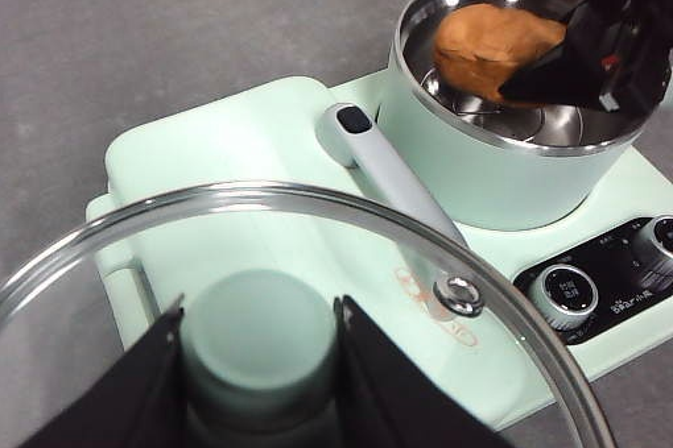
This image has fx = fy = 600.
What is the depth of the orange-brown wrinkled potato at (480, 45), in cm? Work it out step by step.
True size ≈ 6.1 cm
Opposite edges: (437, 30), (528, 62)
Apparent size = √((528 - 437)² + (62 - 30)²) = 96 px
Distance from the camera = focal length · true size / apparent size = 600 · 6.1 / 96 = 38.1 cm
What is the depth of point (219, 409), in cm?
10.0
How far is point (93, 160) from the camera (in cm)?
50.0
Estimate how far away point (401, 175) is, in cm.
33.2
